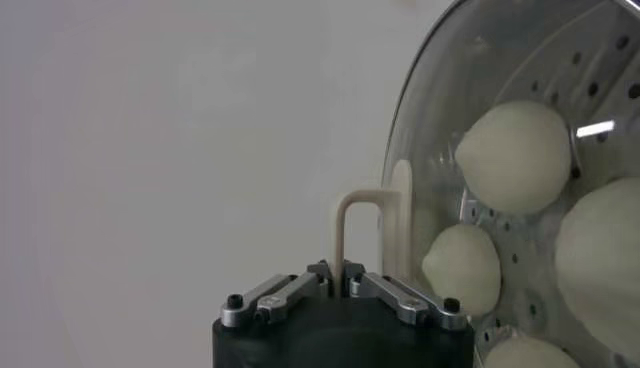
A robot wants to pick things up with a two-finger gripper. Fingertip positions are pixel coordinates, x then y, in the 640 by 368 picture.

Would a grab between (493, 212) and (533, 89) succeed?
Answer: Yes

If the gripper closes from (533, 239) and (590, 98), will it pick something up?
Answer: No

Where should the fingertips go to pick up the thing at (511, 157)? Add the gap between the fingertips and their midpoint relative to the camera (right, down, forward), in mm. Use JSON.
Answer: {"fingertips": [[495, 214], [539, 89]], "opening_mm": 87, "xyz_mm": [130, -19, 219]}

